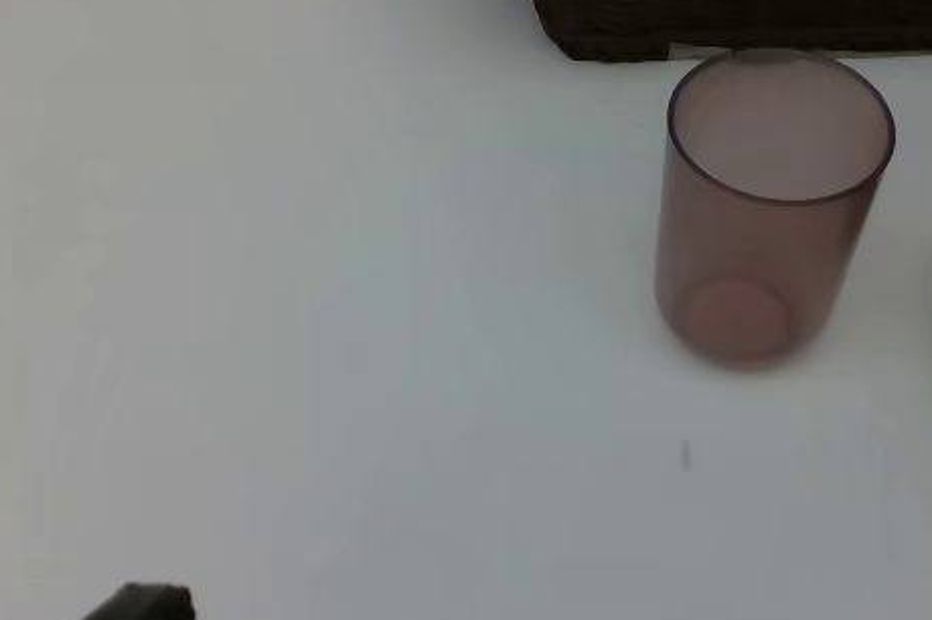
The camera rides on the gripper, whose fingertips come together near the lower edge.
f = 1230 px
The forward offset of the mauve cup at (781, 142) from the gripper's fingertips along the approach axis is 11.1 inches.
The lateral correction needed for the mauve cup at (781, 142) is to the right.
